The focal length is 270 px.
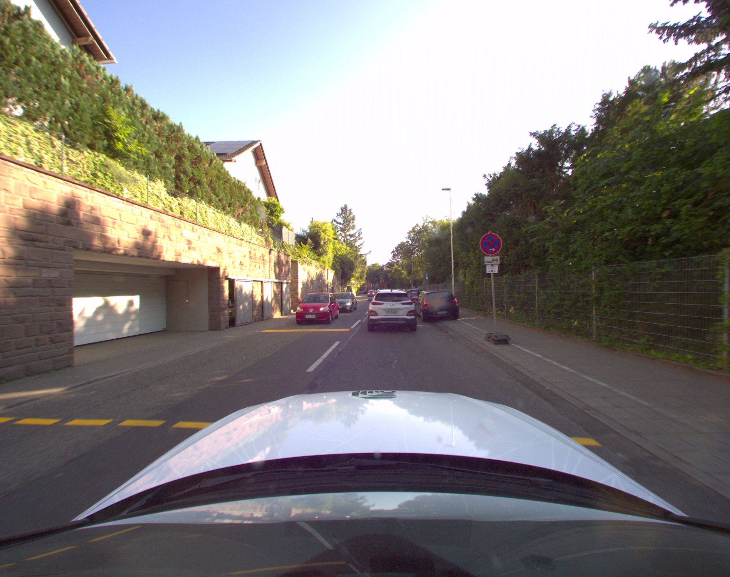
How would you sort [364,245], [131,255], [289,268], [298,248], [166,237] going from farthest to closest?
[364,245] > [298,248] > [289,268] > [166,237] > [131,255]

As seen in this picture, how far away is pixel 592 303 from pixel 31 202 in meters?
12.2

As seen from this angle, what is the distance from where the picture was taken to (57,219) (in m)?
5.51

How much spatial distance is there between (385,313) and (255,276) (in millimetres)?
7702

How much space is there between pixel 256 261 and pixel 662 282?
14.3 m

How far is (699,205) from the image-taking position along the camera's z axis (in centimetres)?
500

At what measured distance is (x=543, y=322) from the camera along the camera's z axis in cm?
903

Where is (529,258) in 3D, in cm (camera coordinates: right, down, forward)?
(582, -103, 996)

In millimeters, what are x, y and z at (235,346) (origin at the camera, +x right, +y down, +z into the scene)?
(-3831, 1668, 7740)

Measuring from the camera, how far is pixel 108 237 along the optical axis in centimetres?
648

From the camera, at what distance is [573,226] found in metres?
7.89

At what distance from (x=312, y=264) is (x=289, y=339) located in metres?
14.8

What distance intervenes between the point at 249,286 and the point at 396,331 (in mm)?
7535

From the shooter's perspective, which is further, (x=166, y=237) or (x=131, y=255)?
(x=166, y=237)

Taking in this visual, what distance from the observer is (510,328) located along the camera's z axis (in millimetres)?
9260

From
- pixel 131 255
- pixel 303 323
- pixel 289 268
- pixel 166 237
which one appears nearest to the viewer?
pixel 131 255

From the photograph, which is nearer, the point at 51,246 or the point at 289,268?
the point at 51,246

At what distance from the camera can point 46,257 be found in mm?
5336

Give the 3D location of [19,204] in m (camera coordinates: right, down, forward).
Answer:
(-6.32, -1.46, 4.93)

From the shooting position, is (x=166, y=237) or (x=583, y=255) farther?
(x=166, y=237)

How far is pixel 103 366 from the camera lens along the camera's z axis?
574cm

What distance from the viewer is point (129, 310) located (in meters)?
9.60

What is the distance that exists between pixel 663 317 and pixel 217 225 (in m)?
14.9
